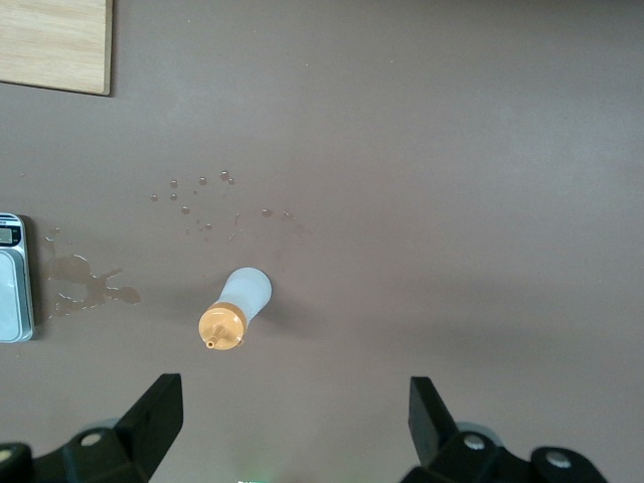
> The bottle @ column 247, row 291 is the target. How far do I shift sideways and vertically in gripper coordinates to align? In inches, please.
left by 3.5 in; down by 1.8 in
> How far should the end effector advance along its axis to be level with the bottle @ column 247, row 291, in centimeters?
35.5 cm
